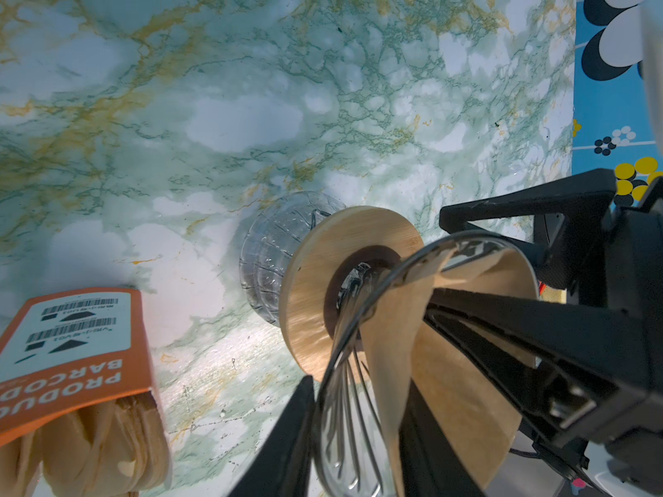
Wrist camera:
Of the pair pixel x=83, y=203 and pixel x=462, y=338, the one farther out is pixel x=83, y=203.
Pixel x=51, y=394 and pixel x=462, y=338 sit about 6.2 inches from each other.
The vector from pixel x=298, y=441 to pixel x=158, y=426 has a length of 3.7 inches.
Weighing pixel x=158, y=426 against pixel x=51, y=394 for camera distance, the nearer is pixel x=51, y=394.
